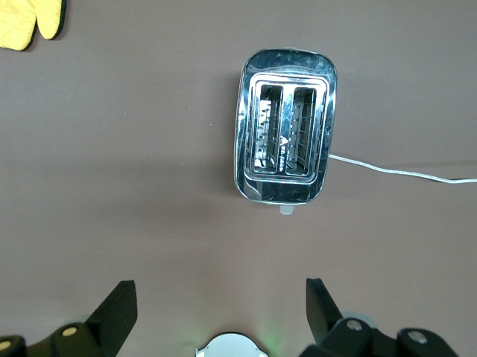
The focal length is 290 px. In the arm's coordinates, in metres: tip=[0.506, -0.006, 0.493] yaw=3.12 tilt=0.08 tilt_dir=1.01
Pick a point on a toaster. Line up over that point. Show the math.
Toaster: pixel (287, 137)
Where the gripper would land: (240, 179)
Offset right in the picture ~ 0.077 m
Offset up in the picture ~ 0.068 m
Picture right, in the arm's axes = (cos(yaw), sin(yaw)) = (cos(3.12), sin(3.12)) = (-1.000, 0.022)
Picture up, in the arm's axes = (-sin(yaw), cos(yaw)) = (-0.022, -1.000)
Move = offset right * picture right + offset up * picture up = 0.077 * (-1.000, 0.022) + 0.068 * (-0.022, -1.000) = (-0.078, -0.066) m
New position = tip + move = (0.506, -0.006) + (-0.078, -0.066) = (0.428, -0.072) m
Distance to move = sqrt((-0.078)**2 + (-0.066)**2) = 0.102 m
Lined up to begin with (within 0.02 m)? 0.102 >= 0.02, so no
